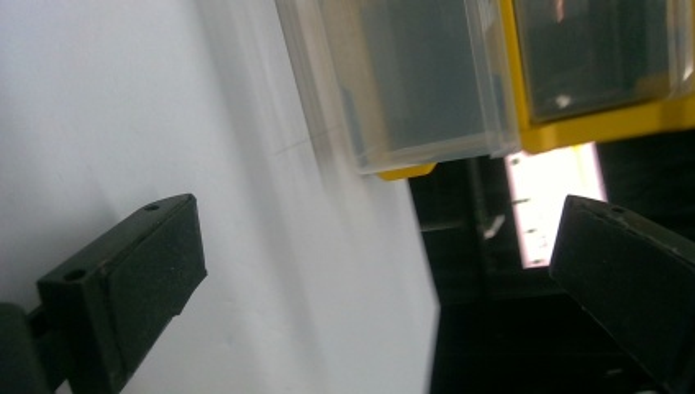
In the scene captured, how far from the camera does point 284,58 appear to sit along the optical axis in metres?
0.187

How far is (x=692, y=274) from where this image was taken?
0.060 meters

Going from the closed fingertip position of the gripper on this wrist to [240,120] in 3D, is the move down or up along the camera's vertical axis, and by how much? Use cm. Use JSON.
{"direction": "up", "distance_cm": 3.9}

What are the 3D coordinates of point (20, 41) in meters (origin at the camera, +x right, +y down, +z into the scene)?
(-0.069, -0.033, 0.075)

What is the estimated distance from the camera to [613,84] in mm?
215

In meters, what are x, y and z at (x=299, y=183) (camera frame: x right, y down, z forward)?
(-0.024, -0.008, 0.181)

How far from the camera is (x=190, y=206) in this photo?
7.7 centimetres

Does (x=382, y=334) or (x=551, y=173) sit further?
(x=551, y=173)

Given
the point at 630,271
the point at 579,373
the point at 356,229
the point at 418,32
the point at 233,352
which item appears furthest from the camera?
the point at 579,373

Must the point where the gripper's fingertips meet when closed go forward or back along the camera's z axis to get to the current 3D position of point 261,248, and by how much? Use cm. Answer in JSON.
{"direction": "forward", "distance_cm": 3.1}

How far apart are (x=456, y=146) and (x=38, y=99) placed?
148 mm

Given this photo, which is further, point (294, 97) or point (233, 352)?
point (294, 97)

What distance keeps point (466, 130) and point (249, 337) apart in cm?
12.5

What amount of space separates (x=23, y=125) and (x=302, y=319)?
125 millimetres

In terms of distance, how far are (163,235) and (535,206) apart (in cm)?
164.9

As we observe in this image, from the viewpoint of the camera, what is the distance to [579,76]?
219 millimetres

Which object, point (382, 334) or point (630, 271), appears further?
point (382, 334)

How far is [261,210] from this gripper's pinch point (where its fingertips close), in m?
0.056

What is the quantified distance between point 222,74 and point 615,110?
22.5 cm

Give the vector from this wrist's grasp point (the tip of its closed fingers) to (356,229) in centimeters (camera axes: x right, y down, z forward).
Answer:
(-0.2, 1.3, 13.5)

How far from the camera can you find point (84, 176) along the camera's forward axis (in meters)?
0.083

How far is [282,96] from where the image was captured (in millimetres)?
179

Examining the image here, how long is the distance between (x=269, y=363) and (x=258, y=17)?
6.05 inches

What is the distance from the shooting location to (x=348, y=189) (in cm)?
24.4

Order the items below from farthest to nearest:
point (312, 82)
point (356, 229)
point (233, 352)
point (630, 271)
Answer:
point (356, 229)
point (312, 82)
point (233, 352)
point (630, 271)

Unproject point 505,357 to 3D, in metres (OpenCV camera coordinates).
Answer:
(0.511, 0.508, 1.132)

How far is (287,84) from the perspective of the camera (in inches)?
7.32
